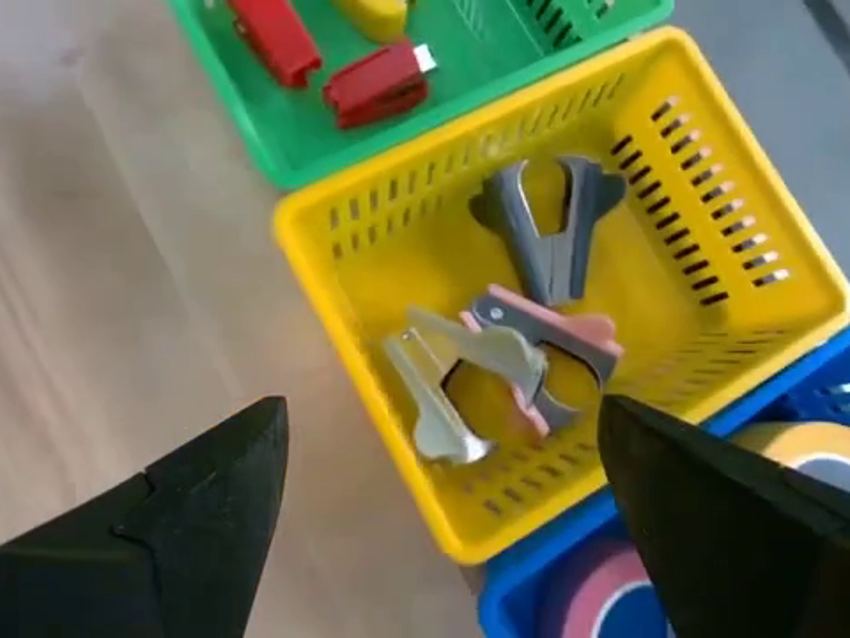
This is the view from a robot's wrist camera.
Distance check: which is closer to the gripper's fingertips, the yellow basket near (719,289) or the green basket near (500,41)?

The yellow basket

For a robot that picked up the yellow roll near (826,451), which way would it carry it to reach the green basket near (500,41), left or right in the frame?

Left

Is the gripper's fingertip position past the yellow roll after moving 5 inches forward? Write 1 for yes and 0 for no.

1

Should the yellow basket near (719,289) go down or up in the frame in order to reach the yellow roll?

Down

